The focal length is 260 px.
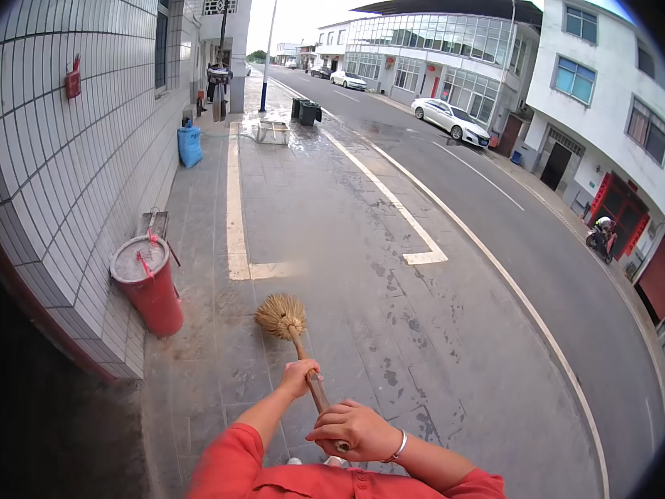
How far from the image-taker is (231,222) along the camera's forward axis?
2.379 metres

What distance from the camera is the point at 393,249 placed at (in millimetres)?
2618

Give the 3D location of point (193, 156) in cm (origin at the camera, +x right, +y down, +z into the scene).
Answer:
(-194.5, -134.6, 307.5)

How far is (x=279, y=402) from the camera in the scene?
0.468 meters

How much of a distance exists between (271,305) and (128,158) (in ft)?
4.651

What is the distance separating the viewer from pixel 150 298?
1.074 meters

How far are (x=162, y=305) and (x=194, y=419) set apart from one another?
68.5 centimetres

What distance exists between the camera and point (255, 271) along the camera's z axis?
1.983m

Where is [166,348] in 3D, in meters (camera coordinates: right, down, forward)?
(-1.068, 0.638, 1.312)

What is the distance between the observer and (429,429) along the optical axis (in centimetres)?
128.1

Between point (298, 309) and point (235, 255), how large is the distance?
0.868m

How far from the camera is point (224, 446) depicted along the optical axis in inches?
11.66

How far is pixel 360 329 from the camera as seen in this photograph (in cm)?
180.4

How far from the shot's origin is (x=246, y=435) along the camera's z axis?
33.2 cm

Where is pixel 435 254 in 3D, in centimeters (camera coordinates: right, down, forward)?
(118.9, 5.5, 277.9)

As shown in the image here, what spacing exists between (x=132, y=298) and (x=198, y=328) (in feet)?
1.771
